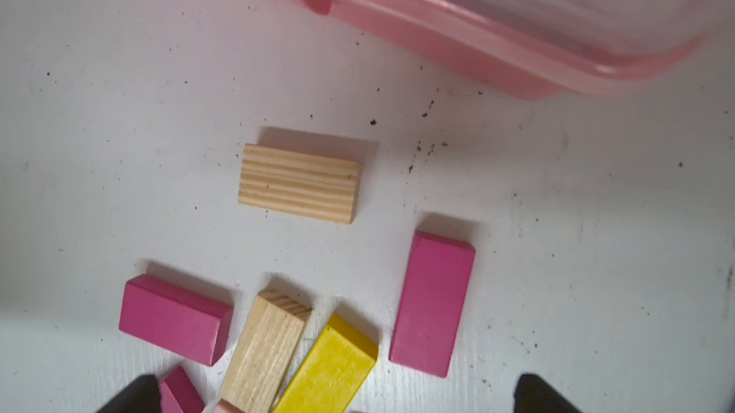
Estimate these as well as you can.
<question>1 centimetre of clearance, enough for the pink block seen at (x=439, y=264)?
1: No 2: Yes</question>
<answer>1</answer>
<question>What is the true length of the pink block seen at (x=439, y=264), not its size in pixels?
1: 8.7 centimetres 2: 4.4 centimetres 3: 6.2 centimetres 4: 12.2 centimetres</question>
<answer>3</answer>
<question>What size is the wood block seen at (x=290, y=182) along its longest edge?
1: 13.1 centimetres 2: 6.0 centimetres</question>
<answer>2</answer>
